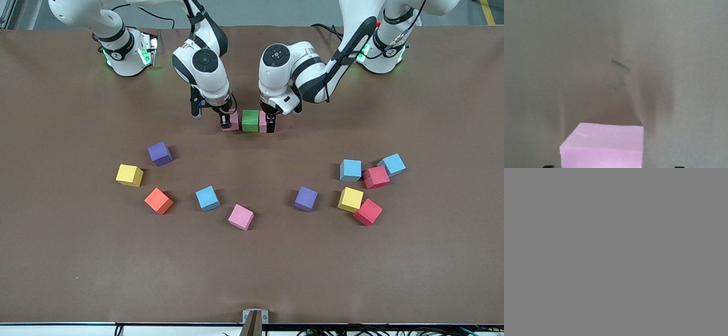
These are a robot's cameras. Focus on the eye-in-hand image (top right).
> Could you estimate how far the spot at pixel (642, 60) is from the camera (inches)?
7.4 inches
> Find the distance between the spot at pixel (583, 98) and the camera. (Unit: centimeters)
19.7 centimeters
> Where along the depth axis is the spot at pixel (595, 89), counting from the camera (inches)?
7.7 inches
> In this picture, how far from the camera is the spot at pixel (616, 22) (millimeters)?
188 millimeters
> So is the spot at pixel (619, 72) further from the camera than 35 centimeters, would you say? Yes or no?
no
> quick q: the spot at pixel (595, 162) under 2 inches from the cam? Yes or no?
no
